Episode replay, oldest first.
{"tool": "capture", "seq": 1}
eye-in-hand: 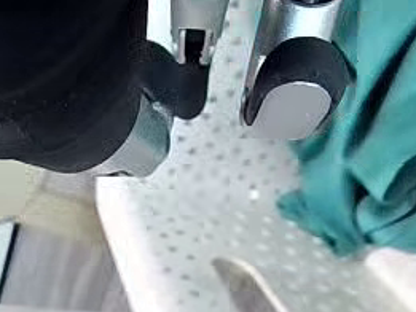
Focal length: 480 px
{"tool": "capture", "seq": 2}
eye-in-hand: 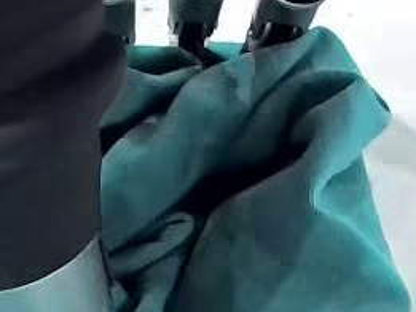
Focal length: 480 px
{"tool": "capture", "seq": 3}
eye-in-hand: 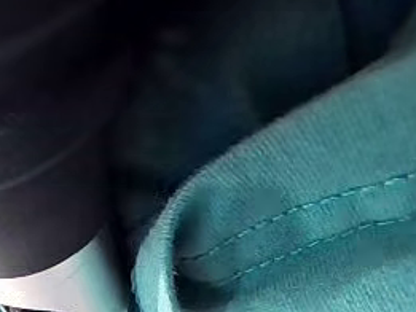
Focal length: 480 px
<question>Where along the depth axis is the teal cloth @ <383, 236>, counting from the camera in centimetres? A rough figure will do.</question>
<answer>7</answer>
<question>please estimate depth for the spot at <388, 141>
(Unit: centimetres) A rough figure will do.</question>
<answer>7</answer>
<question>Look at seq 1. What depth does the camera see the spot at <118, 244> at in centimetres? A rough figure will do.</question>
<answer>23</answer>
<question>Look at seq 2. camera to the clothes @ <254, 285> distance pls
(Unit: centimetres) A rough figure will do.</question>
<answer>11</answer>
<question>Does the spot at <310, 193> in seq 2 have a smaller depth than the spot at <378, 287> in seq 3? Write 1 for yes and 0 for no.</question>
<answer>0</answer>
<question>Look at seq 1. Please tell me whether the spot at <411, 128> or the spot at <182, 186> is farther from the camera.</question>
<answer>spot at <182, 186></answer>
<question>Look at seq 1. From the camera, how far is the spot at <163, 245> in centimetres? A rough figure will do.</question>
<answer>22</answer>
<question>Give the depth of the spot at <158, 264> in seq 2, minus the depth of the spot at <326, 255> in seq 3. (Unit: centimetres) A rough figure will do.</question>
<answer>4</answer>
